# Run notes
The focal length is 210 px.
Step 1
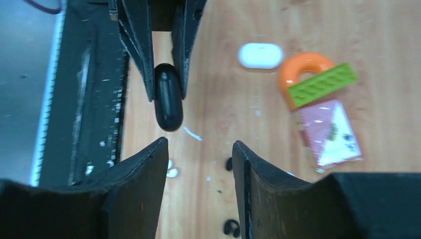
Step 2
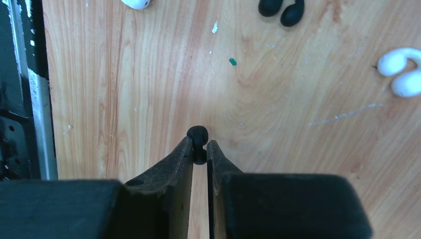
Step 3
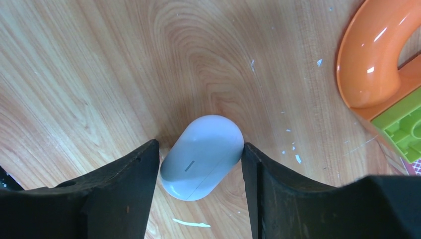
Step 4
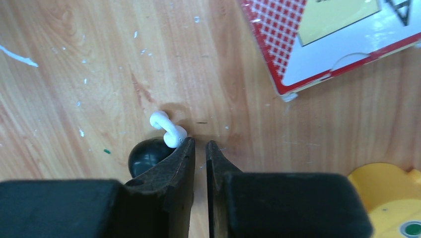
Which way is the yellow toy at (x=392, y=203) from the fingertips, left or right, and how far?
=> Right: 9.9 cm
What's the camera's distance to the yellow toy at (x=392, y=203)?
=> 10.6 cm
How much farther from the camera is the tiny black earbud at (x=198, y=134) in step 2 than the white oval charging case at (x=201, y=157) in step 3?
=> 2.4 cm
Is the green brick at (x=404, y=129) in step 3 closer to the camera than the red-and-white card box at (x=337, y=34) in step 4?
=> No
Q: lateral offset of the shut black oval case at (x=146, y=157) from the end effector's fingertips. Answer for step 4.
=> Left: 3.5 cm
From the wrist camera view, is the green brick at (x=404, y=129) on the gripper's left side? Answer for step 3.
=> No
